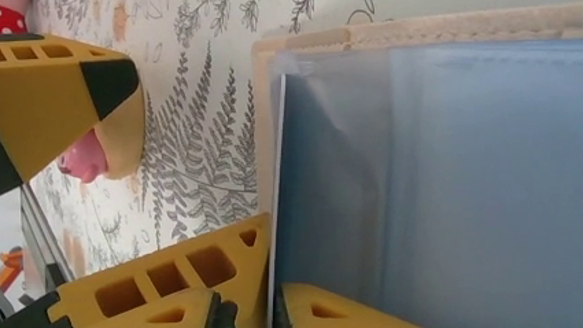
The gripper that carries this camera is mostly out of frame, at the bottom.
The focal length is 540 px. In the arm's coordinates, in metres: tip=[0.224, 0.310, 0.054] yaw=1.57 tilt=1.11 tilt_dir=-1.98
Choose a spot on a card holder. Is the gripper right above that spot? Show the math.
Card holder: at (490, 185)
Where the gripper would land: (415, 270)
Error right in the picture: about 0.017 m
Error up in the picture: about 0.022 m
Picture right, in the arm's axes = (cos(yaw), sin(yaw)) = (cos(1.57), sin(1.57)) = (0.001, 1.000)
Picture up, in the arm's axes = (-sin(yaw), cos(yaw)) = (-1.000, 0.001)
Move = error right * picture right + error up * picture up = 0.017 * (0.001, 1.000) + 0.022 * (-1.000, 0.001) = (-0.022, 0.017) m
Target = tip + move = (0.224, 0.310) + (-0.022, 0.017) = (0.202, 0.327) m
Length of the move = sqrt((-0.022)^2 + 0.017^2) = 0.028 m
Lined up (within 0.02 m)? 0.028 >= 0.02, so no
